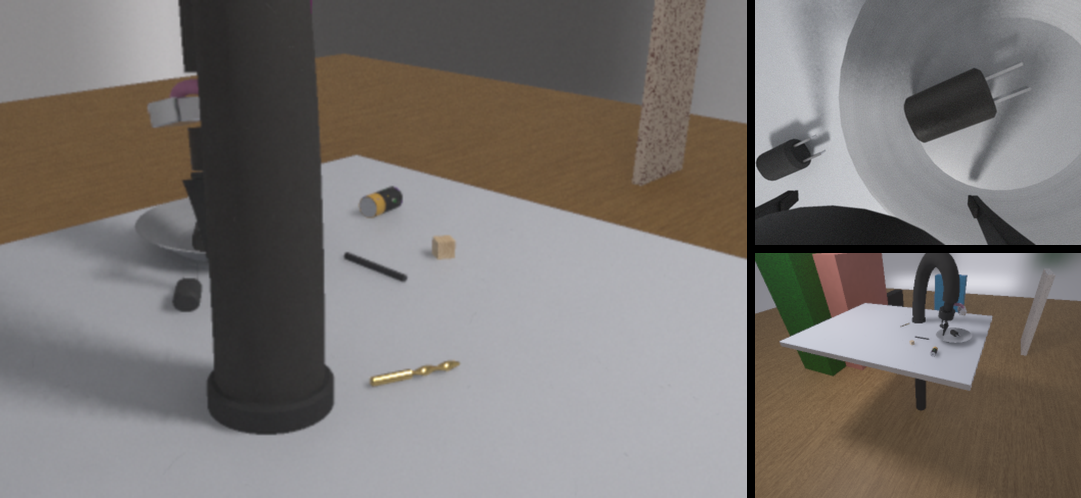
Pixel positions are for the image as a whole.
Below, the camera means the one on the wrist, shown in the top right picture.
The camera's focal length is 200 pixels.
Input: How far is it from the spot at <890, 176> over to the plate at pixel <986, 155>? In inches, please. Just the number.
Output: 2.5
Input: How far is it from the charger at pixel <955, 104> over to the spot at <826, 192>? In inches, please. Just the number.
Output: 5.3
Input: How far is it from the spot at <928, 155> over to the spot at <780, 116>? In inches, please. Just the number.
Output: 4.6
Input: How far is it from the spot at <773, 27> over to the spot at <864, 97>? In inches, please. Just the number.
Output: 3.2
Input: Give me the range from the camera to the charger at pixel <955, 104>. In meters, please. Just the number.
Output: 0.094
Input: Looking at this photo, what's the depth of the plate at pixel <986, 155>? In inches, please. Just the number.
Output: 5.0
